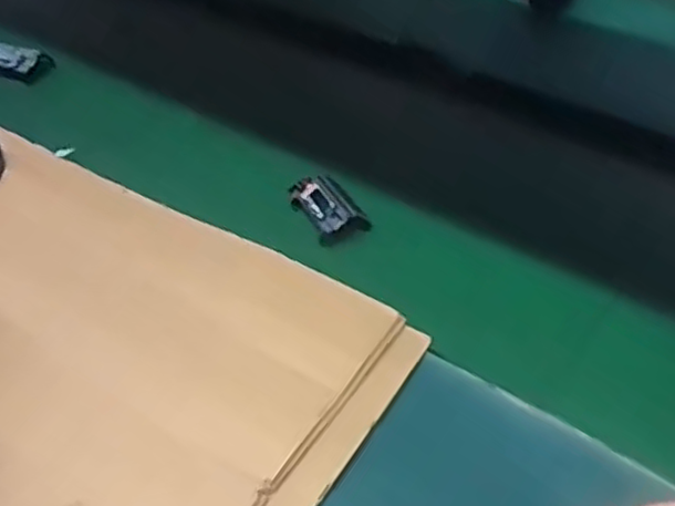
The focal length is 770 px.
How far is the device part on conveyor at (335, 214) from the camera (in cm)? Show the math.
Endpoints: (303, 178), (349, 236)
Actual size ≈ 6.3 cm
Apparent size = √((349 − 303)² + (236 − 178)²) = 74 px
Depth = focal length × actual size ÷ apparent size = 770 × 6.3 ÷ 74 = 65.6 cm
